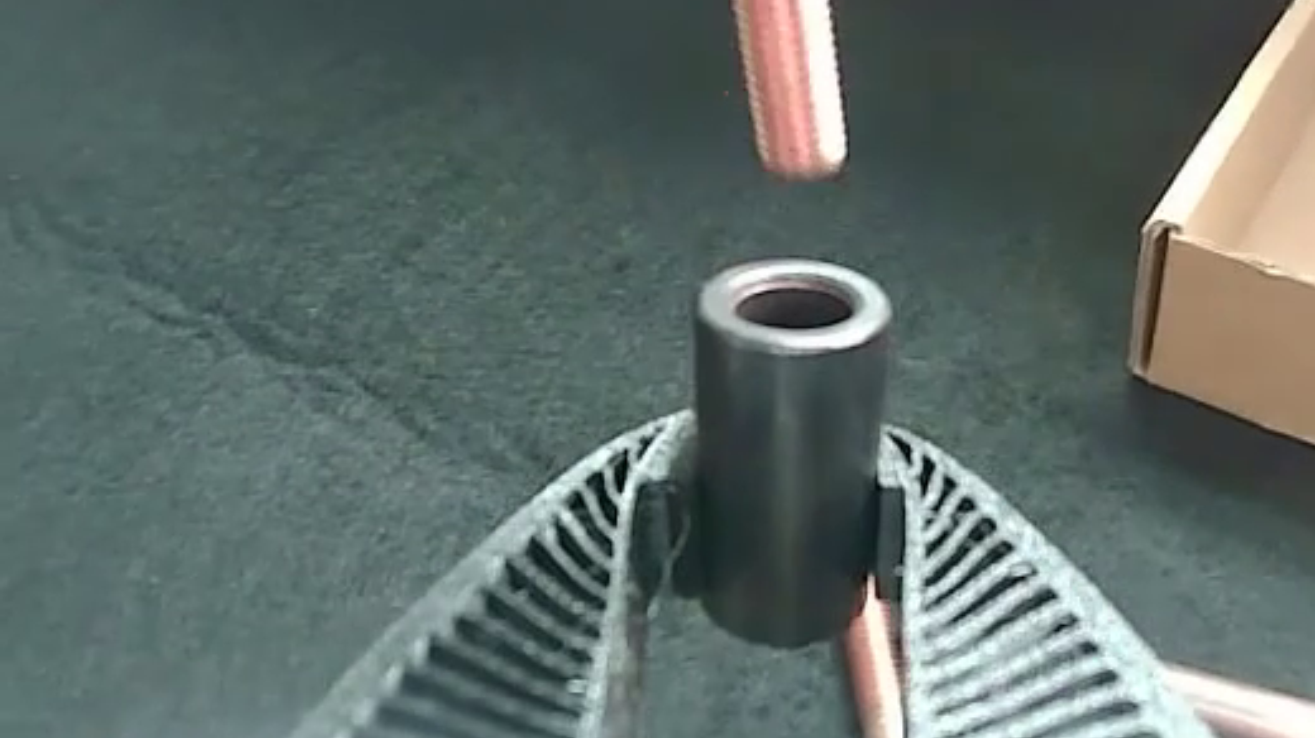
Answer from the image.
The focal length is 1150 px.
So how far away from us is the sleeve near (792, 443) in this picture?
Looks like 10.9 centimeters.
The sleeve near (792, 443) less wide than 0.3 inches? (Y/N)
N
